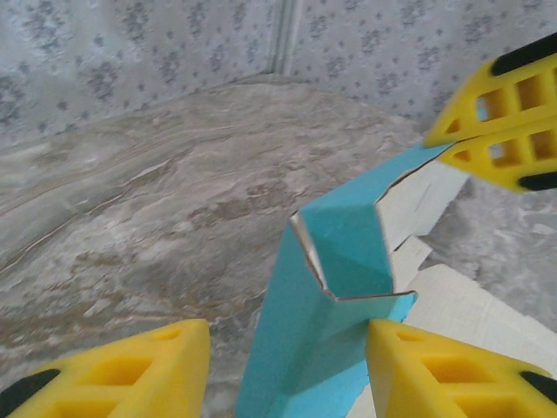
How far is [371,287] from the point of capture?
9.7 cm

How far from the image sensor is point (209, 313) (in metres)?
0.226

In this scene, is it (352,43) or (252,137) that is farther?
(352,43)

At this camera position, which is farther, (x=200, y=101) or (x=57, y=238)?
(x=200, y=101)

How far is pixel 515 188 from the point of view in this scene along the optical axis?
0.129m

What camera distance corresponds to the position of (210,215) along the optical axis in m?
0.308

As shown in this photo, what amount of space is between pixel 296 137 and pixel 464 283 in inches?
11.03

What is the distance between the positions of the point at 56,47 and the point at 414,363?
1.466 ft

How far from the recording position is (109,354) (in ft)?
0.230

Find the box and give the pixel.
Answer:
(336, 287)

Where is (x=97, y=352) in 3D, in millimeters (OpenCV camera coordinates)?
(-38, 30, 70)

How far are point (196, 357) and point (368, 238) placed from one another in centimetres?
5.3

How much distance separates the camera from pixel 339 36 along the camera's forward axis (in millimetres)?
695

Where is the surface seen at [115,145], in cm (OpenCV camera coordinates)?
(-18.3, -7.0, 37.1)

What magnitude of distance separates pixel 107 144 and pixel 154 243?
0.549 ft

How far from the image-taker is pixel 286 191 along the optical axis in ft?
1.185

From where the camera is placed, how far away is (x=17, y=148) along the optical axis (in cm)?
34.0

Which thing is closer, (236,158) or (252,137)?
(236,158)
